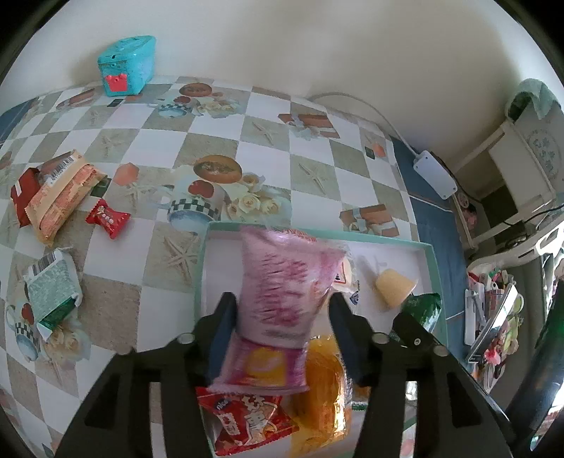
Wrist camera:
larger camera distance point (x=302, y=152) or point (x=370, y=156) = point (x=370, y=156)
camera-nearest of point (x=265, y=402) and point (x=152, y=347) = point (x=265, y=402)
range to point (x=312, y=410) (centimetres) = 12
Euclidean distance point (x=288, y=306) to point (x=250, y=351) (centimetres) = 3
distance from camera to point (x=288, y=306) (centimetres) = 11
Euclidean point (x=302, y=152)–point (x=370, y=156) (centimetres) = 14
